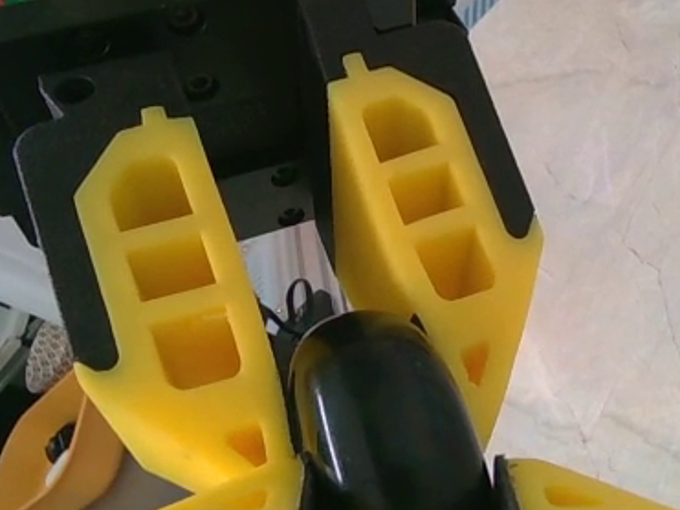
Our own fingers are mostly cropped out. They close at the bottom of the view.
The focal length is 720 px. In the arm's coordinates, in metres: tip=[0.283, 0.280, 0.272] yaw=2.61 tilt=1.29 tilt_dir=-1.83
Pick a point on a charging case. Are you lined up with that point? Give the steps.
Charging case: pixel (387, 428)
Where the gripper would land if lowered straight down: (408, 500)
Error right in the image ≈ 0.009 m, after correcting for the viewing angle (in raw pixels, the point is left of the landing spot)
Error up in the image ≈ 0.002 m
Image right, in the arm's axes = (cos(yaw), sin(yaw)) = (cos(2.61), sin(2.61)) = (-0.862, 0.507)
Image up, in the arm's axes = (-sin(yaw), cos(yaw)) = (-0.507, -0.862)
Move = error right × image right + error up × image up = 0.009 × (-0.862, 0.507) + 0.002 × (-0.507, -0.862) = (-0.009, 0.003) m
Target = tip + move = (0.283, 0.280) + (-0.009, 0.003) = (0.274, 0.283) m
Length of the move = √((-0.009)² + 0.003²) = 0.009 m
Lined up (within 0.02 m)? 0.009 < 0.02, so yes
